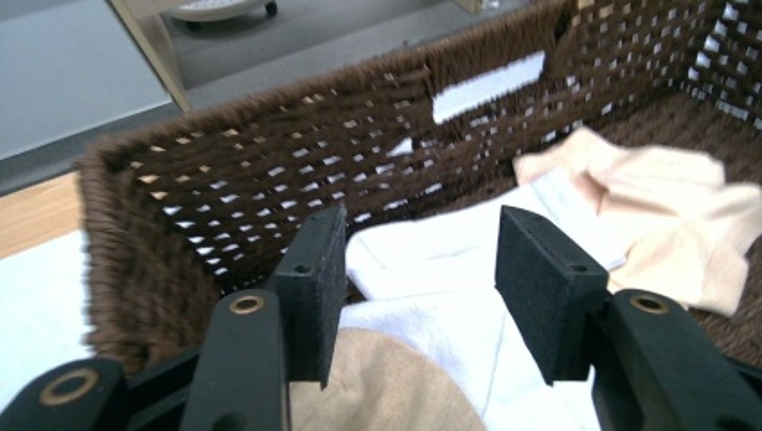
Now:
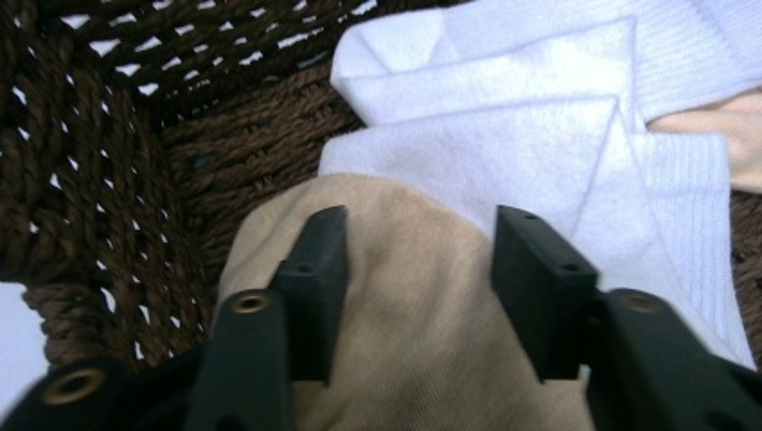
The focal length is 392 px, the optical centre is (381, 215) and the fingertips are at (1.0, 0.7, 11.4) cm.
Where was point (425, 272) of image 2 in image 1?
[407, 396]
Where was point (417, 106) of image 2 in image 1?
[399, 289]
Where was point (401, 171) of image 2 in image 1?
[389, 329]
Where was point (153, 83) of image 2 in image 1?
[217, 257]
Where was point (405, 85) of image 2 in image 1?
[391, 274]
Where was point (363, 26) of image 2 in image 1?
[363, 232]
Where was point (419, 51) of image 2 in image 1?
[399, 251]
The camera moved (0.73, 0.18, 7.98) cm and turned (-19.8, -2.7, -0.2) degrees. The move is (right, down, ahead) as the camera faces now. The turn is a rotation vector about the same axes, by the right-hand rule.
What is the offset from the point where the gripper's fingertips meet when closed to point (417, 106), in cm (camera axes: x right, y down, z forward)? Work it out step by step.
Match in image 1: (399, 289)
Lens distortion: small
Without the rotation = (399, 289) rotated by (19.8, 2.7, 0.2) degrees = (418, 152)
Disparity in y = 152 − 106 = 46 px
Pixels from centre = 152 − 215 = -63 px
Depth = (focal length × move down − pixels from centre × move ahead) / disparity = (392 × 0.18 − (-63) × 7.98) / 46 = (70.56 − (-502.74)) / 46 = 573.3 / 46 = 12.5 cm
Right of the camera = (x − centre x) × depth / focal length = (417 − 381) × 12.5 / 392 = 1.1 cm
Down from the camera = (y − centre y) × depth / focal length = (106 − 215) × 12.5 / 392 = -3.5 cm
Offset = (right, down, depth) − fingertips = (1.1, -3.5, 12.5) − (1.0, 0.7, 11.4) = (0.1, -4.2, 1.1) cm
Between the fingers? no
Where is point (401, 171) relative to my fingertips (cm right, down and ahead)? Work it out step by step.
Match in image 1: (389, 329)
Lens distortion: small, but the parallax is too slight for a reliable depth
Estimated depth ≈ 11.9 cm
Right of the camera = (x − centre x) × depth / focal length = (401 − 381) × 11.9 / 392 = 0.6 cm
Down from the camera = (y − centre y) × depth / focal length = (171 − 215) × 11.9 / 392 = -1.3 cm
Offset = (right, down, depth) − fingertips = (0.6, -1.3, 11.9) − (1.0, 0.7, 11.4) = (-0.4, -2.0, 0.5) cm
Between the fingers? no
